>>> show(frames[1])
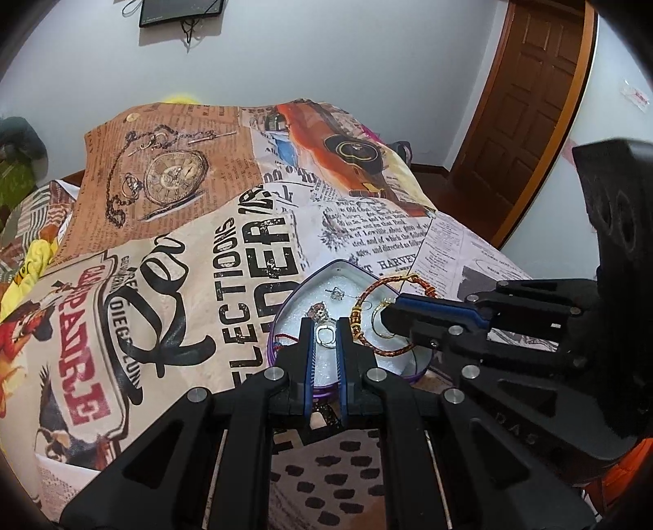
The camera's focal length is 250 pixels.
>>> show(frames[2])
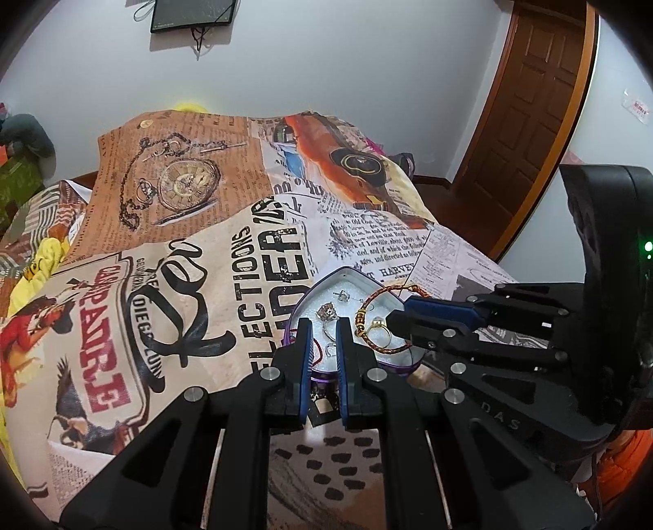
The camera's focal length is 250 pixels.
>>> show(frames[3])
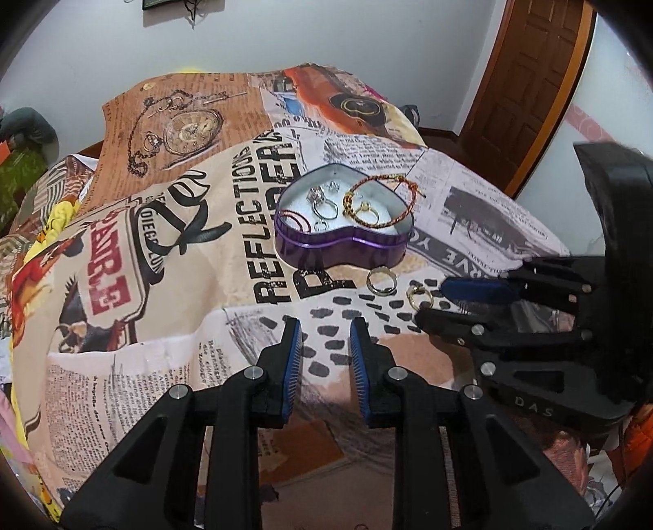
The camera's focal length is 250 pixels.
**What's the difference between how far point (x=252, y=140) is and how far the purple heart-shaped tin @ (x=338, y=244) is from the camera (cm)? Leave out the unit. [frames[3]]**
11.3

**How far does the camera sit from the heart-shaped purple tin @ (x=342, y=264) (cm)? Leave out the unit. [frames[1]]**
18.4

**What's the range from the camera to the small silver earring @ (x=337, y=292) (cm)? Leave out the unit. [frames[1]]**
17.3

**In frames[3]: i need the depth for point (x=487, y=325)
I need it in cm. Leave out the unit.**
11.0

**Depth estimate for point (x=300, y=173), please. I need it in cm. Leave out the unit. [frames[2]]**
51.7

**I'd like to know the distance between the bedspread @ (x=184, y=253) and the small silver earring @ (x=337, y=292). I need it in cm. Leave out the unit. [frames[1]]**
16.2

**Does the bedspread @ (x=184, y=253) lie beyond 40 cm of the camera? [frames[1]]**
No

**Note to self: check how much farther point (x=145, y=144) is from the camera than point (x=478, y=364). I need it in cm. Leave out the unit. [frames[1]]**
27.1

